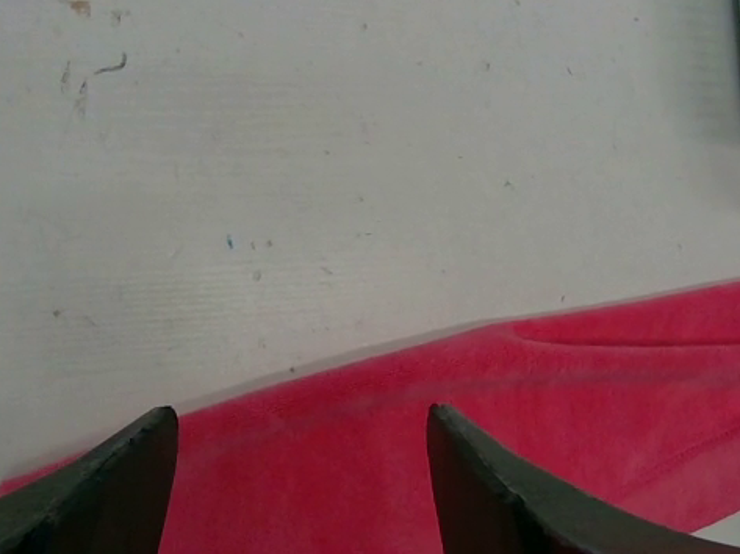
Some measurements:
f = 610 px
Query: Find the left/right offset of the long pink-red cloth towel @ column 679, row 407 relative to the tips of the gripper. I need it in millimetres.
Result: Right by 209mm.
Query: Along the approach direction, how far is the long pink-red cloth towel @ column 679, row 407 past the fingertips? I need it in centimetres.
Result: Approx. 11.2cm.
